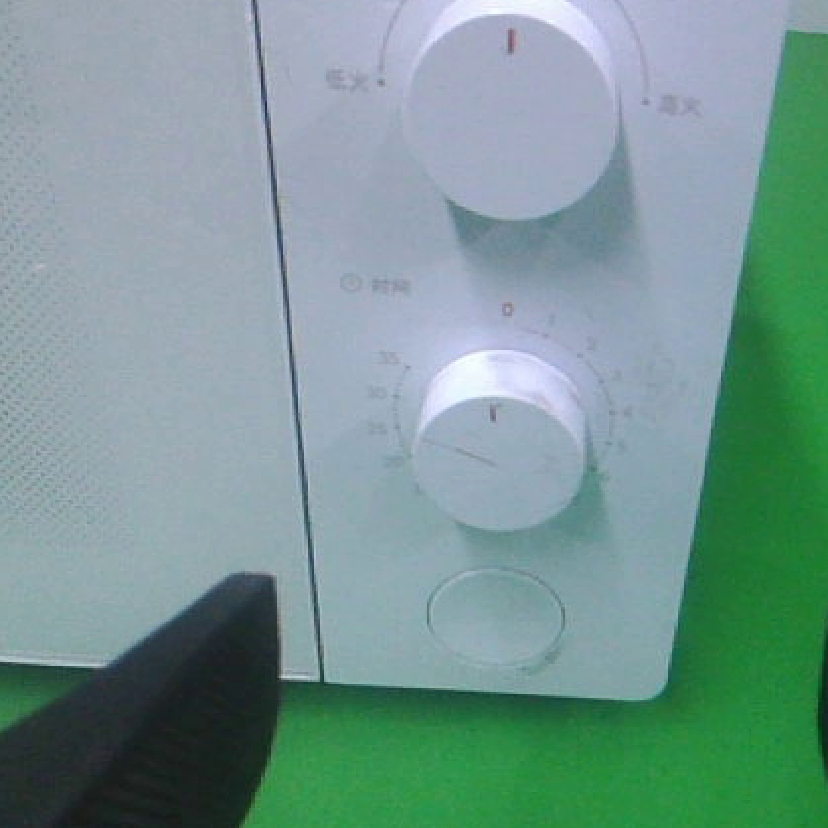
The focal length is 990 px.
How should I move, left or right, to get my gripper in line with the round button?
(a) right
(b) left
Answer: (b)
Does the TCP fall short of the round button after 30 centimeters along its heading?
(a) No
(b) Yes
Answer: (a)
